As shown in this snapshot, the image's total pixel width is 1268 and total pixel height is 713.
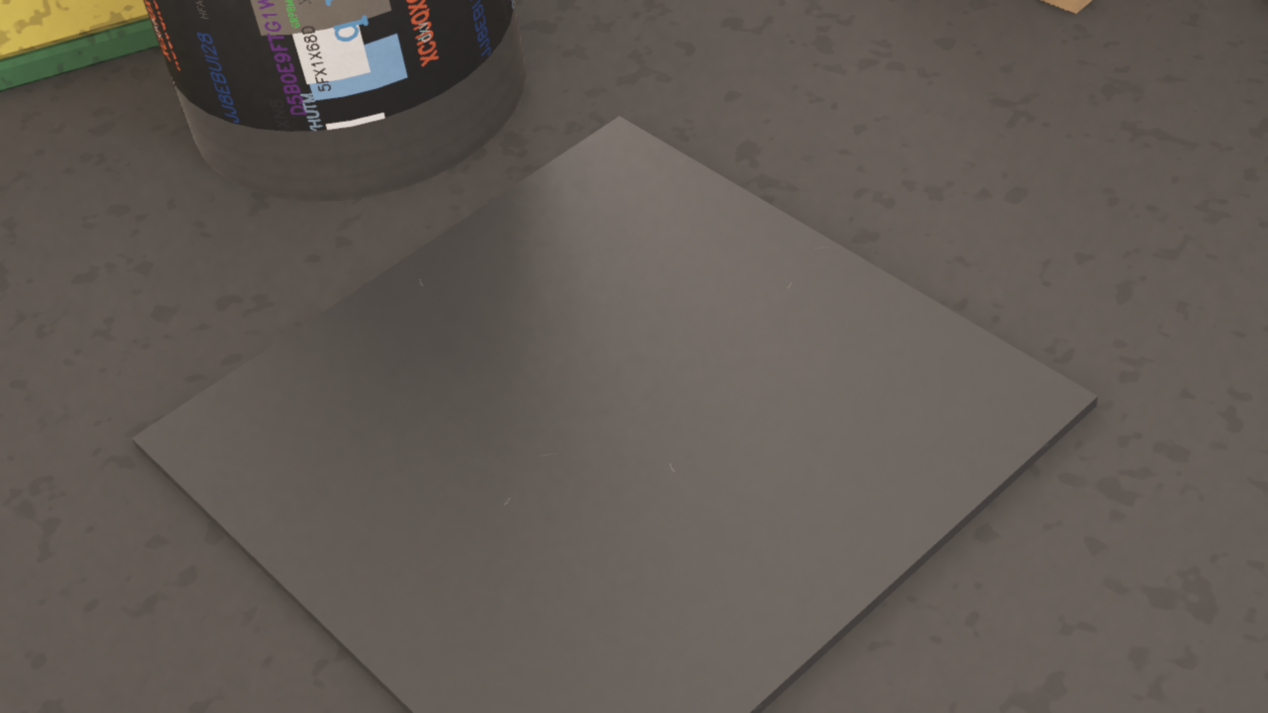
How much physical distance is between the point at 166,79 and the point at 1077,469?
0.595 feet

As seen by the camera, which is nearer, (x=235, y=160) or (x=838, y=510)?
(x=838, y=510)

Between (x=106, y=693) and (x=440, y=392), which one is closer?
(x=106, y=693)

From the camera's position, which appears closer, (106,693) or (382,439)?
(106,693)

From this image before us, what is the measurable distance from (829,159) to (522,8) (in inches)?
2.91

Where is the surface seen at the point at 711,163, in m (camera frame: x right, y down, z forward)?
(0.013, -0.032, 0.279)

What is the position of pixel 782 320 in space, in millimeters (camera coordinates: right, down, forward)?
(22, -5, 249)

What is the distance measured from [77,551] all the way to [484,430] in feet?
0.193

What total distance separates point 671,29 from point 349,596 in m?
0.133

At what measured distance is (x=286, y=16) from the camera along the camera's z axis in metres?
0.255

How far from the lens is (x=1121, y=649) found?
207 millimetres

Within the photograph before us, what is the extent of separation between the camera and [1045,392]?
0.767 ft

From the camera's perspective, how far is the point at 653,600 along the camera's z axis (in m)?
0.216

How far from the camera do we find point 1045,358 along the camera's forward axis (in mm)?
241

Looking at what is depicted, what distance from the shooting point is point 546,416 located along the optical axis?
0.240 m

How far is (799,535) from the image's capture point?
0.221m

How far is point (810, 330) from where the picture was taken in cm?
24.7

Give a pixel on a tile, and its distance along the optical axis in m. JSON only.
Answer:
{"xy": [611, 446], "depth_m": 0.235}
